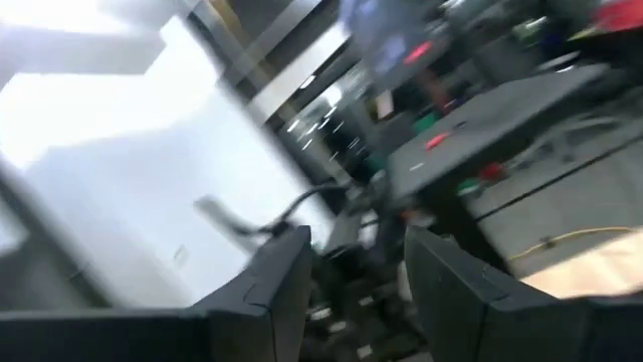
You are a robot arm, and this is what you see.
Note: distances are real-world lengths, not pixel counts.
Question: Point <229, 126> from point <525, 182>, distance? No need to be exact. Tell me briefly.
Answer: 2.7 meters

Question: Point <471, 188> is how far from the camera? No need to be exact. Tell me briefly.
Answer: It's 3.0 meters away.

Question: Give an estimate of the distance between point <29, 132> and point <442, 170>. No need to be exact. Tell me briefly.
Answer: It comes to 3.2 meters.

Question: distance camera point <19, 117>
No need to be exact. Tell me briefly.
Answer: Roughly 2.5 meters from the viewpoint.

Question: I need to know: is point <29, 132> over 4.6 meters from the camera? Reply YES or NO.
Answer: NO

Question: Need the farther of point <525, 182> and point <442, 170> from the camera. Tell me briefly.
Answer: Point <525, 182> is the farther one.

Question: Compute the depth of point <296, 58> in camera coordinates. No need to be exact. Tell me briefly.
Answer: 3.1 meters from the camera.

